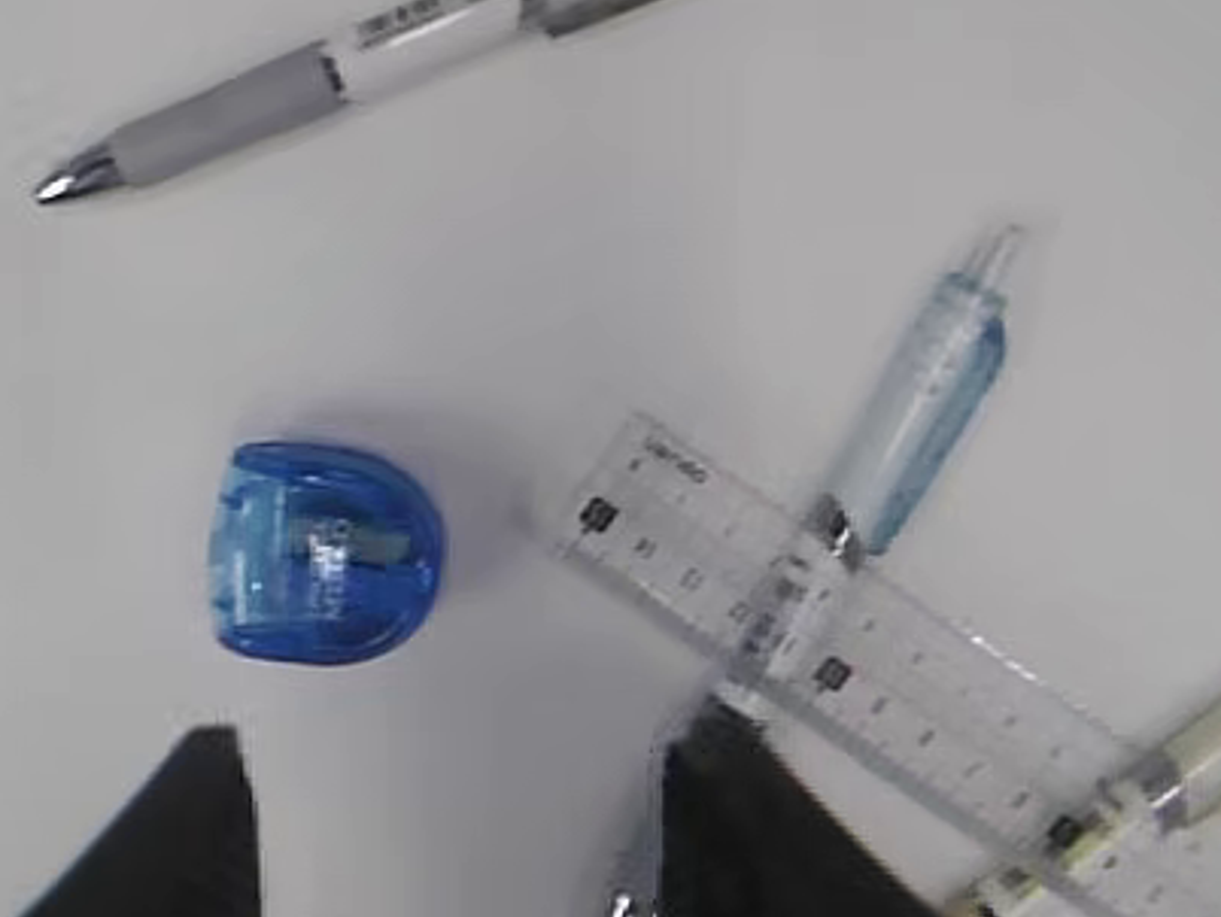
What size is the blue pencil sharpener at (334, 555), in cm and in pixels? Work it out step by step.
Actual size ≈ 4.0 cm
Edge pixels: (209, 542), (442, 568)
Size in pixels = √((442 - 209)² + (568 - 542)²) = 234 px
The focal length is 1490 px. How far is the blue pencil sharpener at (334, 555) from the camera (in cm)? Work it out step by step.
Depth = focal length · actual size / size in pixels = 1490 · 4.0 / 234 = 25.5 cm
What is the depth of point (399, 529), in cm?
25.3
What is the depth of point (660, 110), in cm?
25.2
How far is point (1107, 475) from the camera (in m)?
0.26
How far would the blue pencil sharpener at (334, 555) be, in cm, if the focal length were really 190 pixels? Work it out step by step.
Depth = focal length · actual size / size in pixels = 190 · 4.0 / 234 = 3.2 cm
